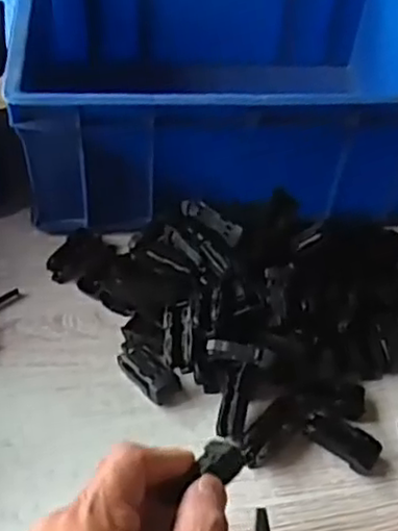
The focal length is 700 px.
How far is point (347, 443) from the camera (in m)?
0.425
